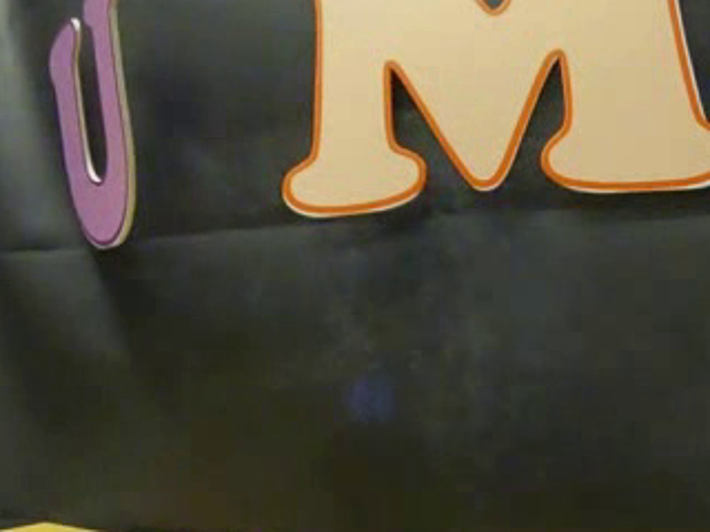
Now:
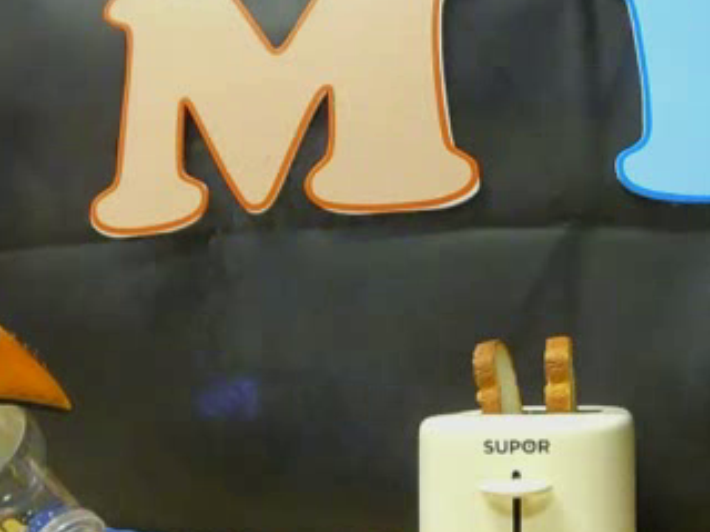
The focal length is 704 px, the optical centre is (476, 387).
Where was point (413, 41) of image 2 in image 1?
[648, 5]
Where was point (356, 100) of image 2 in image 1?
[591, 67]
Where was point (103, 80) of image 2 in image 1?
[285, 44]
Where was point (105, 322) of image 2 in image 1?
[296, 316]
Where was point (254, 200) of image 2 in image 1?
[481, 176]
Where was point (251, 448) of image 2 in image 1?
[476, 458]
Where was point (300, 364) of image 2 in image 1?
[539, 362]
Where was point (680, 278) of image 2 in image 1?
out of view
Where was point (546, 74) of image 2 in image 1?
out of view
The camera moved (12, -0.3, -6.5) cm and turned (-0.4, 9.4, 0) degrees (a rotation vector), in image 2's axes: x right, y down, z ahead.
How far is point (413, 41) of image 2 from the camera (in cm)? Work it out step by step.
In image 1: (648, 5)
Lens distortion: too large to triangulate
Depth by eye ≈ 59.0 cm
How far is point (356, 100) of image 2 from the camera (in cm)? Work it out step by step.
In image 1: (591, 67)
Lens distortion: too large to triangulate
Depth by eye ≈ 59.7 cm
